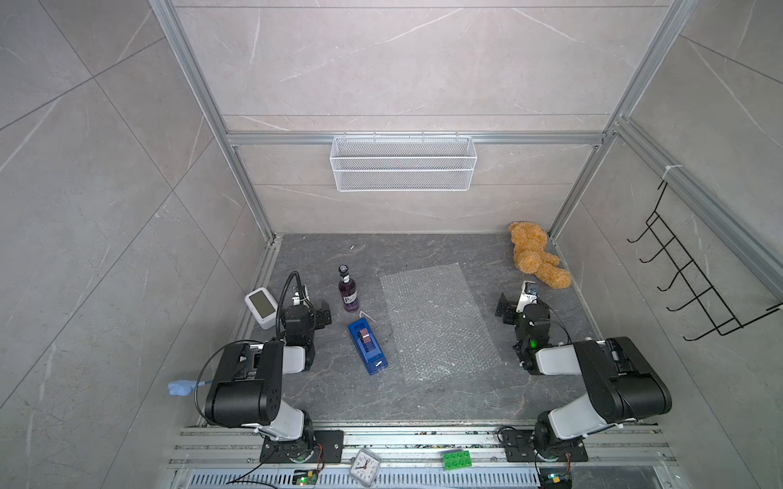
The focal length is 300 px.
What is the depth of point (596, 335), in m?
1.006
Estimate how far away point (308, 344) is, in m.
0.747
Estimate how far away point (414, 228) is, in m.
1.257
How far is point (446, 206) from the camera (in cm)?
116.8
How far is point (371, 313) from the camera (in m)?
1.005
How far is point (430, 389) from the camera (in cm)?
84.4
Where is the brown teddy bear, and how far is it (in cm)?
(532, 258), 94.9 cm
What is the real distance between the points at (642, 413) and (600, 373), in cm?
7.4
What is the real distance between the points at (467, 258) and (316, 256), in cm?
58.9
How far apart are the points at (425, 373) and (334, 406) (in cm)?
26.9
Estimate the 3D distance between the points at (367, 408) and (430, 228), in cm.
72.9
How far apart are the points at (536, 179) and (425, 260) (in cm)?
50.1
